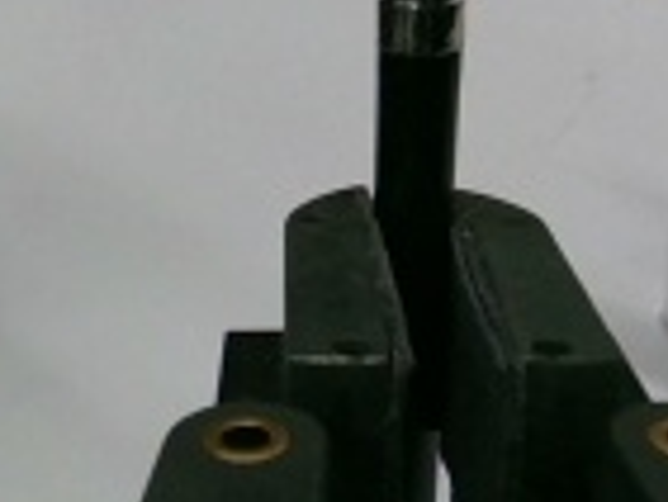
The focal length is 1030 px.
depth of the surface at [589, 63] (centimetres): 39
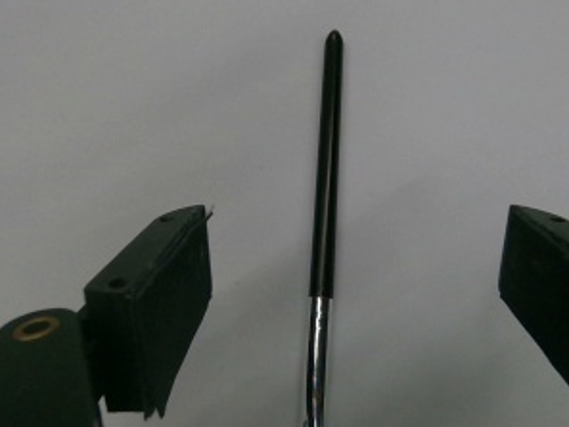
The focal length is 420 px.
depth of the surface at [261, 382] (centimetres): 12
